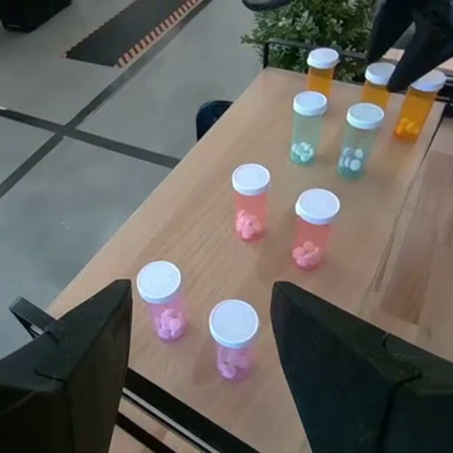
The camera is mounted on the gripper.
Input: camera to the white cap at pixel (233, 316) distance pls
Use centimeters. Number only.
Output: 22.1
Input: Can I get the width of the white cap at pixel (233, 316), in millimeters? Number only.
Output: 26
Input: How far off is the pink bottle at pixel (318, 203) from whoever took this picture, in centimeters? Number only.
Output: 26.6
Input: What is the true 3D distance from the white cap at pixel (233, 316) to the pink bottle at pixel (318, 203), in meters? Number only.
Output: 0.101
